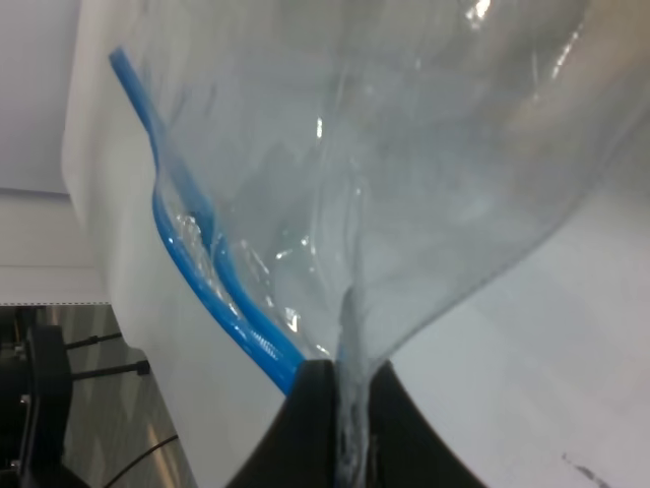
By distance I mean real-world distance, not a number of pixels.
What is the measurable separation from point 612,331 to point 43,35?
29.80 inches

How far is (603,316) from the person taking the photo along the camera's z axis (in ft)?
0.505

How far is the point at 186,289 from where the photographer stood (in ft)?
1.291

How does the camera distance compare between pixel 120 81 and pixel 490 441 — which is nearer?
pixel 490 441

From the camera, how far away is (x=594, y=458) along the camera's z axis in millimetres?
155

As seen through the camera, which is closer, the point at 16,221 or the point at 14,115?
the point at 14,115

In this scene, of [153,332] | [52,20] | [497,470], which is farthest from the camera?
[52,20]

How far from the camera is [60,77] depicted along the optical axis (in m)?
0.775

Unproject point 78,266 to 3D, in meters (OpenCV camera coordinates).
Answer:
(-0.545, 0.047, 1.368)

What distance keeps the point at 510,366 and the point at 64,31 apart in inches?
28.61

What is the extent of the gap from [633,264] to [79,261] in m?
1.356

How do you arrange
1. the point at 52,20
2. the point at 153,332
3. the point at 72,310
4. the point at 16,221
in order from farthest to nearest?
the point at 72,310 → the point at 16,221 → the point at 52,20 → the point at 153,332

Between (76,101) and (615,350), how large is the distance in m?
0.676

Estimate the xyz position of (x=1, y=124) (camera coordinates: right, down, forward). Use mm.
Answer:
(-416, -154, 799)

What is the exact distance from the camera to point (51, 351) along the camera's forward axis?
0.545m

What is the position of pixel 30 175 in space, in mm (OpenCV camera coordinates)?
(-412, -97, 870)

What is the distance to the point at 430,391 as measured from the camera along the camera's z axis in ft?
0.674

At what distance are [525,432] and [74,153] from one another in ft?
2.103

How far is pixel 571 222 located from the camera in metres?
0.165

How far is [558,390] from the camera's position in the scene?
0.539 feet

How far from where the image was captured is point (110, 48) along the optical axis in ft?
1.910

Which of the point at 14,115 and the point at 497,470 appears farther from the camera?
the point at 14,115

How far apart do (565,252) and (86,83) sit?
61.3 centimetres
